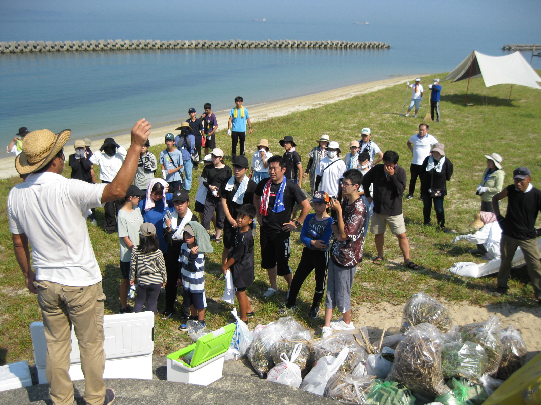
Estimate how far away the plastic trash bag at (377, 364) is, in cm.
373.8
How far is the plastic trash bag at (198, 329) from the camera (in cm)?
484.8
